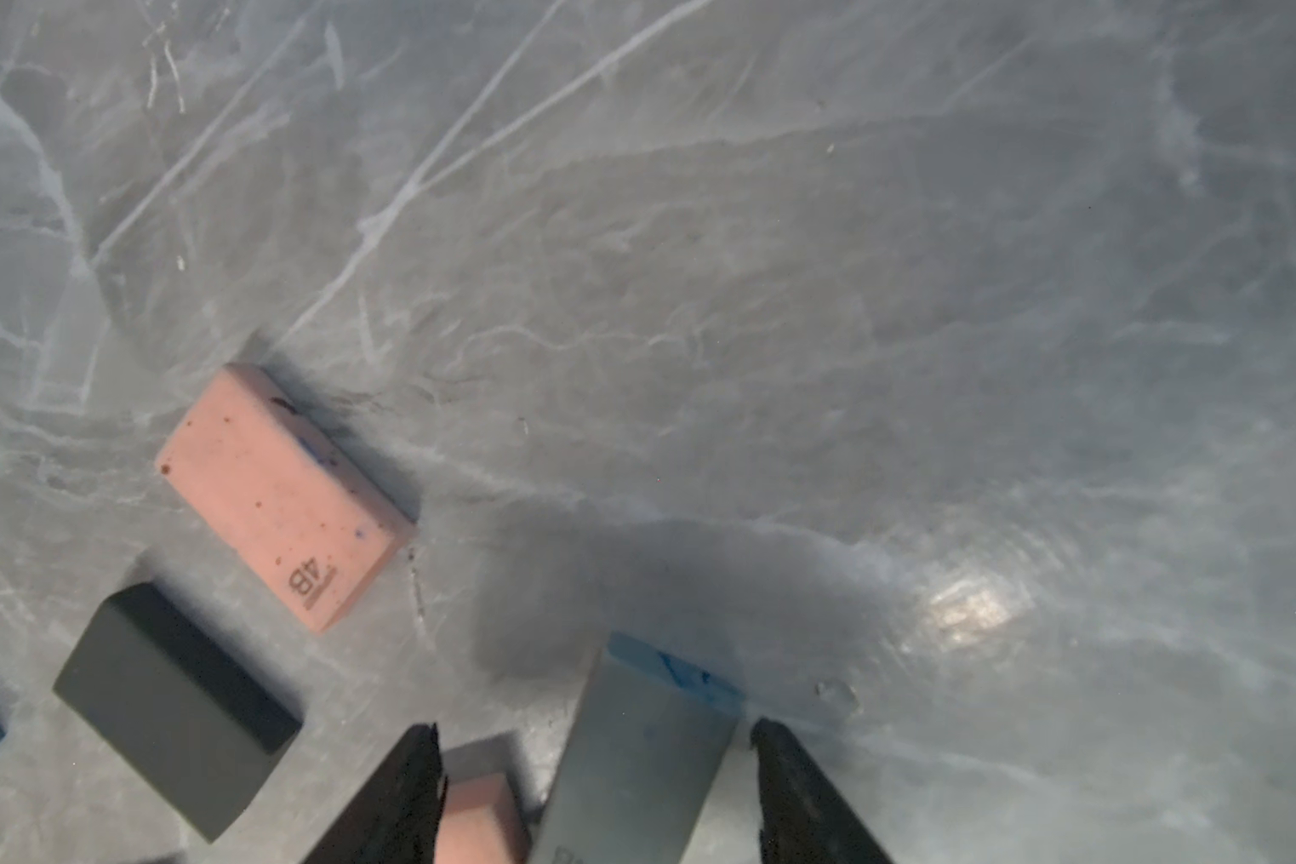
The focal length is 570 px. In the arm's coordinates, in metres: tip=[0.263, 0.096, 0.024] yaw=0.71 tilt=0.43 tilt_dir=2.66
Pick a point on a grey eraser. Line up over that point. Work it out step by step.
Grey eraser: pixel (630, 798)
Where the gripper would land: (606, 737)
Error right in the picture ≈ 0.004 m
Error up in the picture ≈ -0.010 m
Picture right, in the arm's axes = (cos(yaw), sin(yaw)) = (cos(0.71), sin(0.71)) = (0.758, 0.652)
Picture up, in the arm's axes = (-sin(yaw), cos(yaw)) = (-0.652, 0.758)
Move = error right × picture right + error up × picture up = 0.004 × (0.758, 0.652) + (-0.010) × (-0.652, 0.758) = (0.010, -0.005) m
Target = tip + move = (0.263, 0.096) + (0.010, -0.005) = (0.273, 0.091) m
Distance to move = √(0.010² + (-0.005)²) = 0.011 m
Lined up already (within 0.02 m)? 0.011 < 0.02, so yes
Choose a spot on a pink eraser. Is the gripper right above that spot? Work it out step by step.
Pink eraser: pixel (481, 862)
Where the gripper would land: (606, 737)
Error right in the picture ≈ -0.023 m
Error up in the picture ≈ -0.024 m
Picture right, in the arm's axes = (cos(yaw), sin(yaw)) = (cos(0.71), sin(0.71)) = (0.758, 0.652)
Picture up, in the arm's axes = (-sin(yaw), cos(yaw)) = (-0.652, 0.758)
Move = error right × picture right + error up × picture up = -0.023 × (0.758, 0.652) + (-0.024) × (-0.652, 0.758) = (-0.002, -0.033) m
Target = tip + move = (0.263, 0.096) + (-0.002, -0.033) = (0.261, 0.063) m
Distance to move = √((-0.002)² + (-0.033)²) = 0.033 m
Lined up (within 0.02 m)? 0.033 ≥ 0.02, so no
